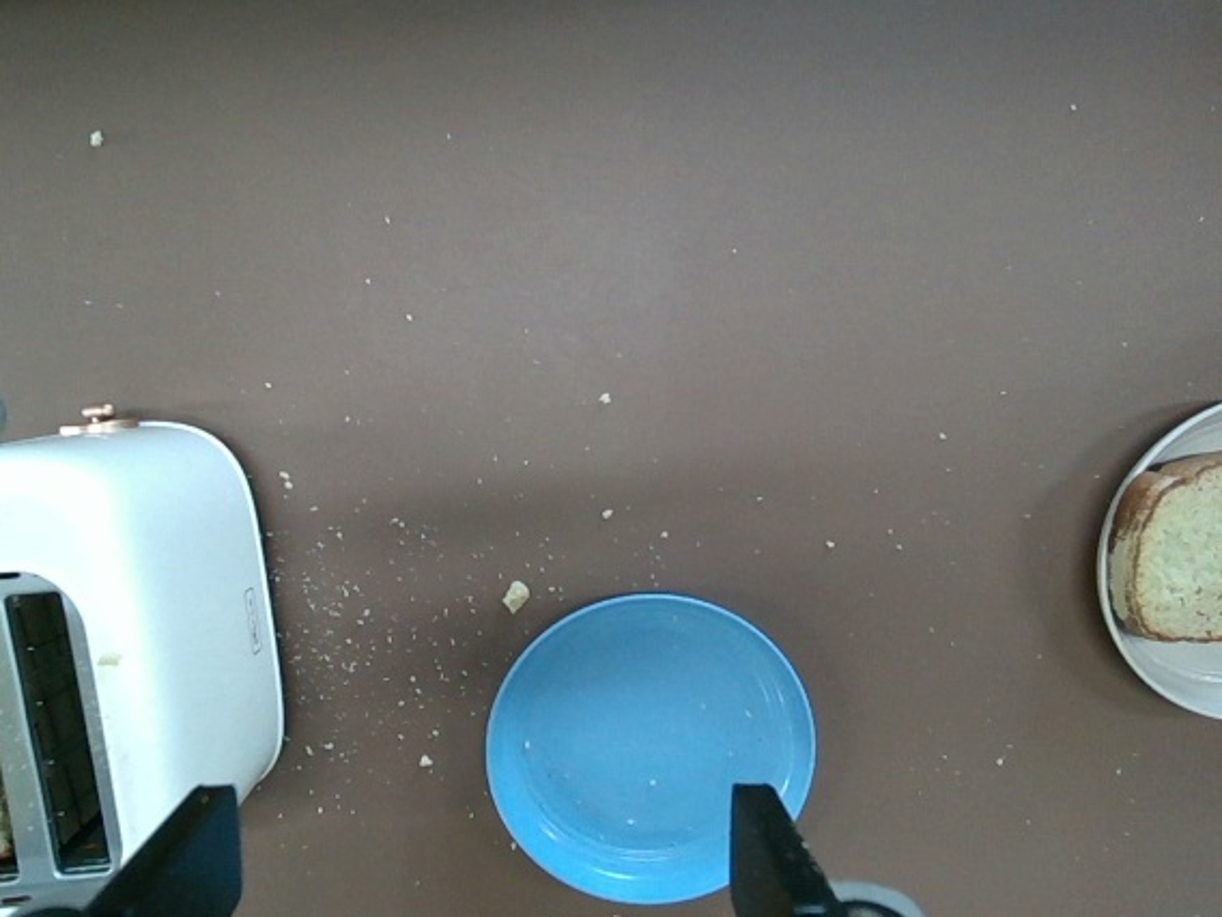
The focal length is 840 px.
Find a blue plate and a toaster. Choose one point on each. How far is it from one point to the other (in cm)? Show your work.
Blue plate: pixel (650, 702), depth: about 51.5 cm
Toaster: pixel (95, 547), depth: about 34.8 cm
Gap in the image plane: about 27.6 cm
Depth gap = 51.5 - 34.8 = 16.7 cm
Straight-line distance = sqrt(gap in the image plane^2 + depth gap^2) = sqrt(27.6^2 + 16.7^2) = 32.3 cm
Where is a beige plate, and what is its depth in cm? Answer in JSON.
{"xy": [1182, 672], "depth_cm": 50.1}
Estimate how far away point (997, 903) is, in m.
0.539
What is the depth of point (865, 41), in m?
0.468
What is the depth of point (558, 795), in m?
0.525
